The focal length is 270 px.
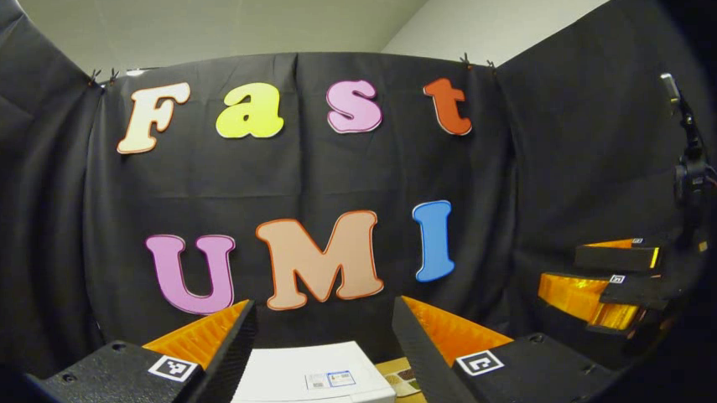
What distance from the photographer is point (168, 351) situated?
7.3 cm

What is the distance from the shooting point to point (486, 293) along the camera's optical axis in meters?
0.871

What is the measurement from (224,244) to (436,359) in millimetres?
726

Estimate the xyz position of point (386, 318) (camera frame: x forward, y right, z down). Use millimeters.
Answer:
(753, 95, 410)

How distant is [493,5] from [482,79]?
0.842 m

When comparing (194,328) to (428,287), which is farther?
(428,287)

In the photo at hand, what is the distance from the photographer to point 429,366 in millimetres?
87

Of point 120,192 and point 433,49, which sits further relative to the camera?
point 433,49

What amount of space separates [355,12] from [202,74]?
146.0 centimetres

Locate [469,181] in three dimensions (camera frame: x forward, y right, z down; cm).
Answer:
(90.3, 39.9, -7.4)

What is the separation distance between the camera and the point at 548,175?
0.765 meters

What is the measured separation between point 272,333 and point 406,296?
41.8cm

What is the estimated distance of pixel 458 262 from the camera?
83.9 cm

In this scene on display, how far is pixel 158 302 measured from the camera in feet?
2.003

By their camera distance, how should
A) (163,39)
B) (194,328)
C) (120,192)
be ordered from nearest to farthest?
(194,328)
(120,192)
(163,39)

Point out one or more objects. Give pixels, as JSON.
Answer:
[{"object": "closed microwave", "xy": [305, 401]}]

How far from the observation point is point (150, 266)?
0.622 meters

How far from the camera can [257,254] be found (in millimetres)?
704
